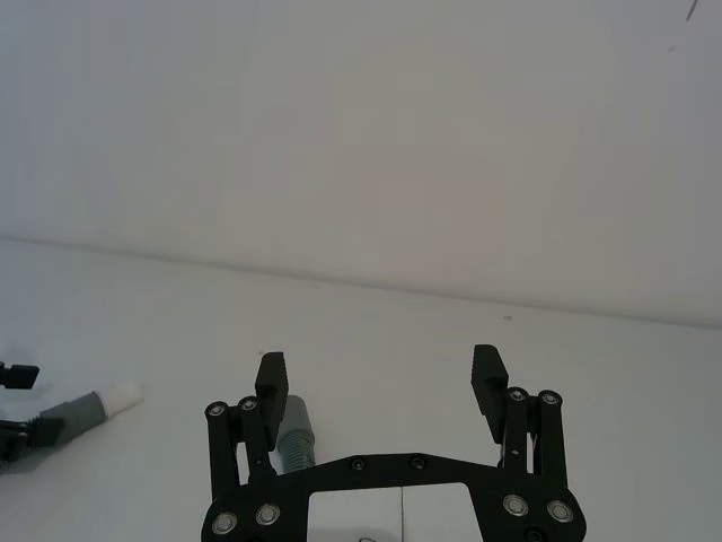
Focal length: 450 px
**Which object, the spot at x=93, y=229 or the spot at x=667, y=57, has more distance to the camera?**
The spot at x=93, y=229 is further.

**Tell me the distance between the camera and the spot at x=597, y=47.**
Depth: 17.4 inches.

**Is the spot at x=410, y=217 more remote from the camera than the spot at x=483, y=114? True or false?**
True.

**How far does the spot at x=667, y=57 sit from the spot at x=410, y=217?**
They're about 12.1 inches apart.

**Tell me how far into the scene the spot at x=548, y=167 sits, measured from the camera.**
Its depth is about 19.4 inches.

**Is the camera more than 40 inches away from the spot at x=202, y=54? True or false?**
False.

